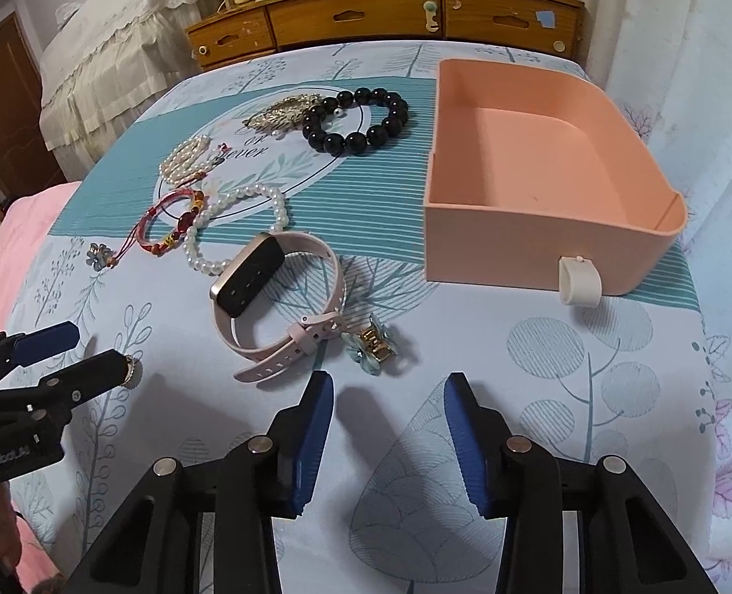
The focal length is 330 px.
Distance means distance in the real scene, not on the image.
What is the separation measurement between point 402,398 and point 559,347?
0.074m

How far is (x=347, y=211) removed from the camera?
0.613ft

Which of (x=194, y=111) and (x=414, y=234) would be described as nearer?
(x=414, y=234)

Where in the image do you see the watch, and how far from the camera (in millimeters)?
(266,298), 164 millimeters

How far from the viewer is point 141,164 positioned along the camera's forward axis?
29.0 cm

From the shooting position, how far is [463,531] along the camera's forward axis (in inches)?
3.82

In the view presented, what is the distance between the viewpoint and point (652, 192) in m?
0.123

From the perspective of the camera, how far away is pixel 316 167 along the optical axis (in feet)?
0.702

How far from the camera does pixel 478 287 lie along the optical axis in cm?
14.9

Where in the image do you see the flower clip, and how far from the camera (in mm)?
[376,344], 133 mm

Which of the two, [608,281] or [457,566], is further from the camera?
[608,281]

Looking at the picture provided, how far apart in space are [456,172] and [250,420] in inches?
7.03

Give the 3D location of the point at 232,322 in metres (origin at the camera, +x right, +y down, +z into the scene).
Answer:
(-0.069, 0.013, 0.160)

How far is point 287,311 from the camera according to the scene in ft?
0.519

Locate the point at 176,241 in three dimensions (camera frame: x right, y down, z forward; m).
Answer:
(-0.134, -0.039, 0.203)

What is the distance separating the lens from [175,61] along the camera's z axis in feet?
2.717

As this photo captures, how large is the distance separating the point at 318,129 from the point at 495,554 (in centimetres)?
27.6

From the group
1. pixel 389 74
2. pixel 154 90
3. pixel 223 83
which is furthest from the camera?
pixel 154 90

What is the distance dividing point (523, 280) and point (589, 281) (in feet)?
0.116
